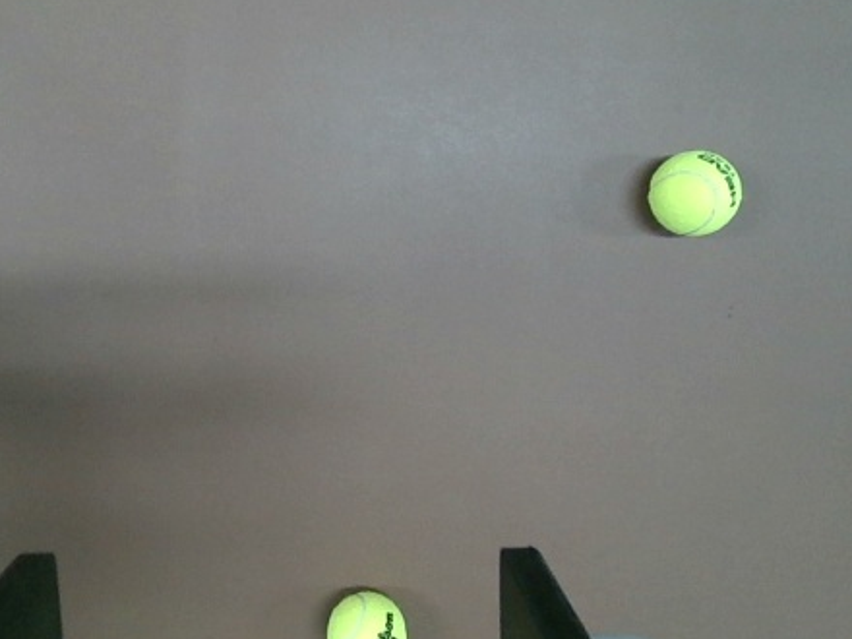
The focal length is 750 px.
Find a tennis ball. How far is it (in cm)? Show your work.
Location: (698, 186)
Opposite edges: (696, 152), (696, 235)
Size in pixels = 235 - 152 = 83 px
True size ~ 6.3 cm
Distance = focal length * true size / size in pixels = 750 * 6.3 / 83 = 56.9 cm
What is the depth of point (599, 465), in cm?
64.5
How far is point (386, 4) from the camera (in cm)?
59.1
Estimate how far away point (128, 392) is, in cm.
63.8
